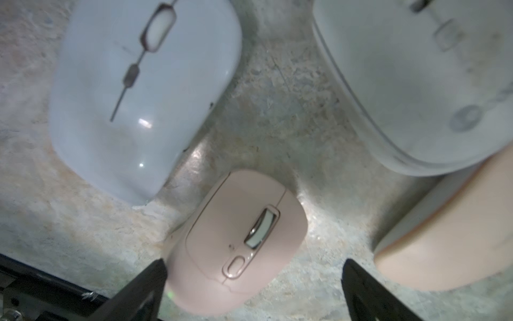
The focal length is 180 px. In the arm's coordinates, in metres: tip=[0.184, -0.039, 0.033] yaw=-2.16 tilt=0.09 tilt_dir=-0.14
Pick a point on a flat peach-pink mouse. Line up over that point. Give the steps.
Flat peach-pink mouse: at (444, 236)
Spot straight below the gripper: (253, 265)
Error right in the image ≈ 0.101 m
Error up in the image ≈ 0.013 m
Image right, in the arm's axes = (cos(yaw), sin(yaw)) = (cos(-2.16), sin(-2.16)) = (-0.556, -0.831)
Image up, in the arm's axes = (-sin(yaw), cos(yaw)) = (0.831, -0.556)
Move = error right × image right + error up × image up = 0.101 × (-0.556, -0.831) + 0.013 × (0.831, -0.556) = (-0.045, -0.091) m
New position = tip + move = (0.184, -0.039) + (-0.045, -0.091) = (0.139, -0.130) m
Length of the move = √((-0.045)² + (-0.091)²) = 0.102 m
Lined up to begin with (within 0.02 m)? 0.102 ≥ 0.02, so no
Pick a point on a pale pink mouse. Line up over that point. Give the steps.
Pale pink mouse: at (236, 244)
Spot straight below the gripper: (253, 265)
Error right in the image ≈ -0.008 m
Error up in the image ≈ 0.014 m
Image right, in the arm's axes = (cos(yaw), sin(yaw)) = (cos(-2.16), sin(-2.16)) = (-0.556, -0.831)
Image up, in the arm's axes = (-sin(yaw), cos(yaw)) = (0.831, -0.556)
Move = error right × image right + error up × image up = -0.008 × (-0.556, -0.831) + 0.014 × (0.831, -0.556) = (0.016, -0.001) m
New position = tip + move = (0.184, -0.039) + (0.016, -0.001) = (0.200, -0.040) m
Length of the move = √(0.016² + (-0.001)²) = 0.016 m
Lined up to begin with (within 0.02 m)? 0.016 < 0.02, so yes
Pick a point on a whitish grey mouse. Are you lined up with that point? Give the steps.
Whitish grey mouse: at (416, 83)
Spot straight below the gripper: (253, 265)
Error right in the image ≈ 0.057 m
Error up in the image ≈ 0.082 m
Image right, in the arm's axes = (cos(yaw), sin(yaw)) = (cos(-2.16), sin(-2.16)) = (-0.556, -0.831)
Image up, in the arm's axes = (-sin(yaw), cos(yaw)) = (0.831, -0.556)
Move = error right × image right + error up × image up = 0.057 × (-0.556, -0.831) + 0.082 × (0.831, -0.556) = (0.036, -0.093) m
New position = tip + move = (0.184, -0.039) + (0.036, -0.093) = (0.220, -0.132) m
Length of the move = √(0.036² + (-0.093)²) = 0.100 m
Lined up (within 0.02 m)? 0.100 ≥ 0.02, so no
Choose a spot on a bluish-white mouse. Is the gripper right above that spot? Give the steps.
Bluish-white mouse: at (144, 91)
Spot straight below the gripper: (253, 265)
Error right in the image ≈ -0.041 m
Error up in the image ≈ 0.081 m
Image right, in the arm's axes = (cos(yaw), sin(yaw)) = (cos(-2.16), sin(-2.16)) = (-0.556, -0.831)
Image up, in the arm's axes = (-sin(yaw), cos(yaw)) = (0.831, -0.556)
Move = error right × image right + error up × image up = -0.041 × (-0.556, -0.831) + 0.081 × (0.831, -0.556) = (0.090, -0.011) m
New position = tip + move = (0.184, -0.039) + (0.090, -0.011) = (0.274, -0.050) m
Length of the move = √(0.090² + (-0.011)²) = 0.091 m
Lined up (within 0.02 m)? 0.091 ≥ 0.02, so no
